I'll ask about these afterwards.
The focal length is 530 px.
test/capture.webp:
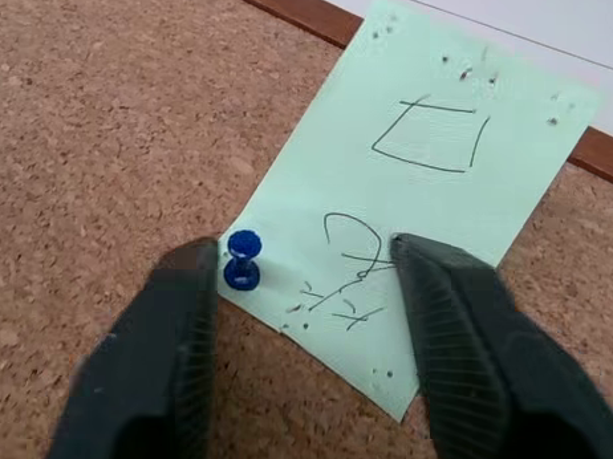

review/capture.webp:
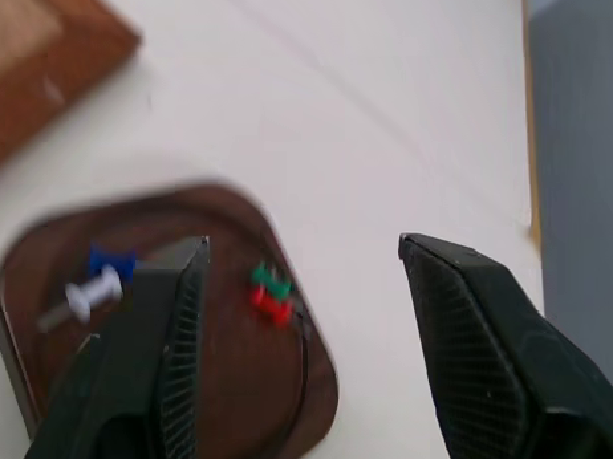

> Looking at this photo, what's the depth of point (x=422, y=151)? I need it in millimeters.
286
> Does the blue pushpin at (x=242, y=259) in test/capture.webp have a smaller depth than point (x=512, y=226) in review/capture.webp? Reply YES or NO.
YES
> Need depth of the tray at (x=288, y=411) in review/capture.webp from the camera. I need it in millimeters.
155
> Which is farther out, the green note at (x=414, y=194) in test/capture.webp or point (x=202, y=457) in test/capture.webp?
green note at (x=414, y=194) in test/capture.webp
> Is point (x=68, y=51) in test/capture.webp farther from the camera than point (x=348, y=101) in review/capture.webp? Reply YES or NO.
NO
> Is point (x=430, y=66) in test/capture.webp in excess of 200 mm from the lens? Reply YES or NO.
NO
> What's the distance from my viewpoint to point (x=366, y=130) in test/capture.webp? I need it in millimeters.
110
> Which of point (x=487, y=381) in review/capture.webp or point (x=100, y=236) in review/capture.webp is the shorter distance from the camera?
point (x=487, y=381) in review/capture.webp
